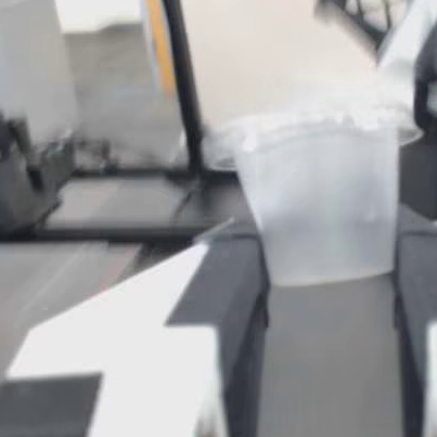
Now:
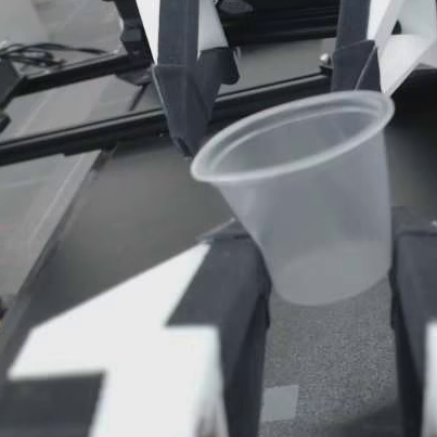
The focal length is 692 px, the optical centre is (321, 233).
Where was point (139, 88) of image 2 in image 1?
[184, 196]
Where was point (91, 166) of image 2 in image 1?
[133, 260]
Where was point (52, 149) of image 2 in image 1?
[97, 235]
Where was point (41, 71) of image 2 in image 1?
[97, 164]
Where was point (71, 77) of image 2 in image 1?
[123, 174]
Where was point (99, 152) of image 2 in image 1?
[141, 248]
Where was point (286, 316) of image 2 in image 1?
[305, 434]
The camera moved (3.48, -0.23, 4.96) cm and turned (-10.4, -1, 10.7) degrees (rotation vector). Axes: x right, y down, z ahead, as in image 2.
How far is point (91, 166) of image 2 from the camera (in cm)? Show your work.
In image 1: (133, 260)
Lens distortion: small
With the camera's turn undone = (133, 260) rotated by (10.4, 1, -10.7) degrees = (142, 168)
Parallax in x = 142 − 91 = 51 px
Pixels from centre = 142 − 321 = -179 px
Depth = (focal length × move right − pixels from centre × move ahead) ÷ parallax = (692 × 3.48 − (-179) × 4.96) ÷ 51 = (2408.16 − (-887.84)) ÷ 51 = 3296 ÷ 51 = 64.6 cm
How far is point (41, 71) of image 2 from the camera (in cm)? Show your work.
In image 1: (97, 164)
Lens distortion: small
With the camera's turn undone = (97, 164) rotated by (10.4, 1, -10.7) degrees = (83, 78)
Parallax in x = 83 − 41 = 42 px
Pixels from centre = 83 − 321 = -238 px
Depth = (focal length × move right − pixels from centre × move ahead) ÷ parallax = (692 × 3.48 − (-238) × 4.96) ÷ 42 = (2408.16 − (-1180.48)) ÷ 42 = 3588.64 ÷ 42 = 85.4 cm
